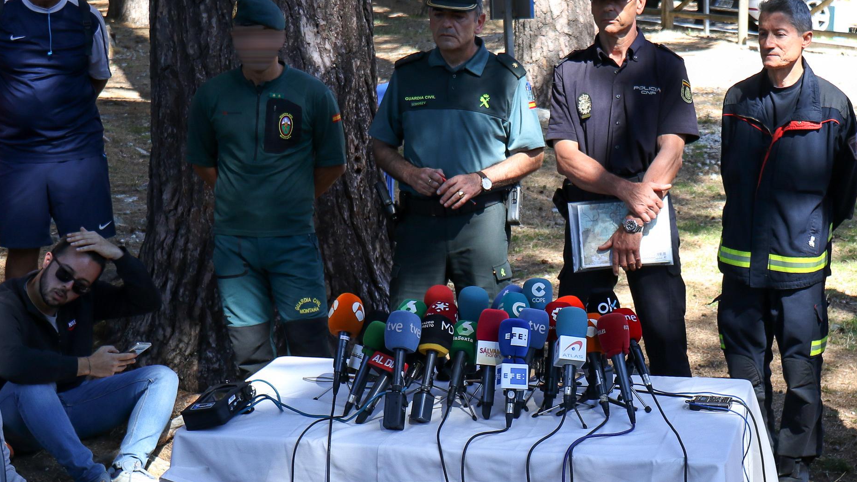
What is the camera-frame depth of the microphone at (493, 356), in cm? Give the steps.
Opposite edges: (497, 308), (482, 418)
Real size across the view ≈ 33.0 cm
Size in the image = sqrt((497 - 482)^2 + (418 - 308)^2) = 111 px
Focal length ≈ 1200 px
Depth = focal length * real size / size in the image = 1200 * 33.0 / 111 = 356.8 cm
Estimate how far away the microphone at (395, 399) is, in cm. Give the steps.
Opposite edges: (406, 311), (390, 430)
Real size across the view ≈ 36.1 cm
Size in the image = sqrt((406 - 390)^2 + (430 - 311)^2) = 120 px
Depth = focal length * real size / size in the image = 1200 * 36.1 / 120 = 361.0 cm
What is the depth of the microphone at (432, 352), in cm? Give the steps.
Opposite edges: (440, 313), (419, 423)
Real size across the view ≈ 34.4 cm
Size in the image = sqrt((440 - 419)^2 + (423 - 313)^2) = 112 px
Depth = focal length * real size / size in the image = 1200 * 34.4 / 112 = 368.6 cm
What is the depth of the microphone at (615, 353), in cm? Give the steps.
Opposite edges: (609, 313), (631, 423)
Real size across the view ≈ 34.6 cm
Size in the image = sqrt((631 - 609)^2 + (423 - 313)^2) = 112 px
Depth = focal length * real size / size in the image = 1200 * 34.6 / 112 = 370.7 cm
